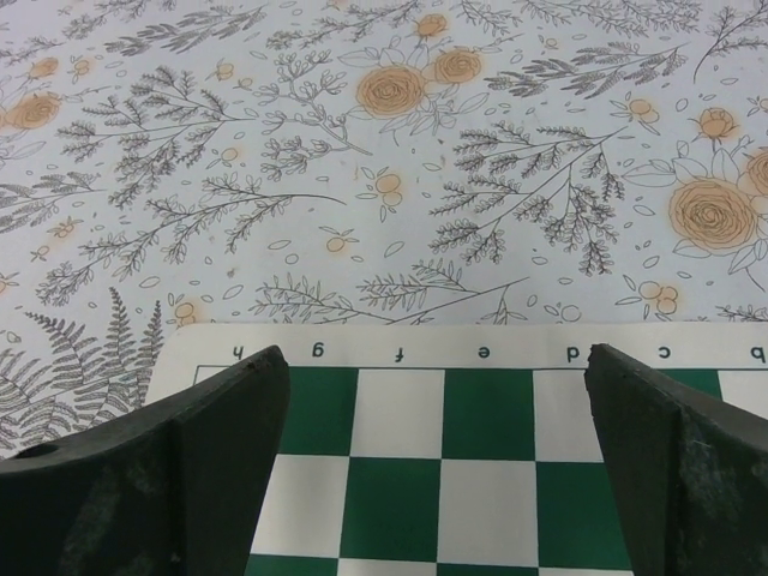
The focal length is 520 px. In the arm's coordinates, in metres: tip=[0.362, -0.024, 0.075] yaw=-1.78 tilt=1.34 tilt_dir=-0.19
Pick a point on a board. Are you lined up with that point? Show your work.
Board: at (439, 477)
Going straight down, the gripper lands at: (455, 414)
Gap right in the image ≈ -0.006 m
Gap up in the image ≈ -0.025 m
Image right, in the arm's axes = (cos(yaw), sin(yaw)) = (cos(-1.78), sin(-1.78)) = (-0.208, -0.978)
Image up, in the arm's axes = (-sin(yaw), cos(yaw)) = (0.978, -0.208)
Move = gap right × image right + gap up × image up = -0.006 × (-0.208, -0.978) + (-0.025) × (0.978, -0.208) = (-0.023, 0.011) m
Goal = tip + move = (0.362, -0.024) + (-0.023, 0.011) = (0.339, -0.013) m
Distance to move = √((-0.023)² + 0.011²) = 0.025 m
Lined up (within 0.02 m)? 0.025 ≥ 0.02, so no
